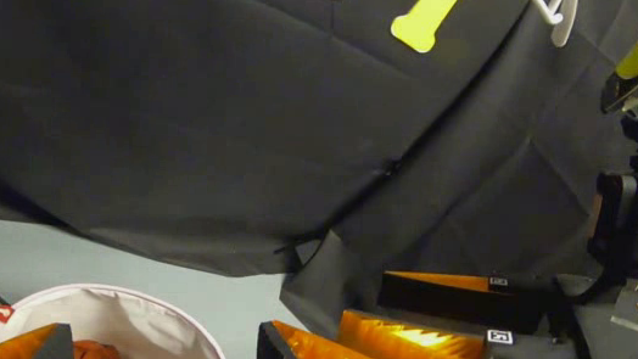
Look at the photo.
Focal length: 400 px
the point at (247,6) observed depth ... 636 millimetres.
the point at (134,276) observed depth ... 972 millimetres.
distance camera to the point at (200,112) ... 765 millimetres.
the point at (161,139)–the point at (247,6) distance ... 368 millimetres.
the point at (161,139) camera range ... 775 millimetres.
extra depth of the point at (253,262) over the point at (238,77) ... 419 millimetres.
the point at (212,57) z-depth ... 684 millimetres.
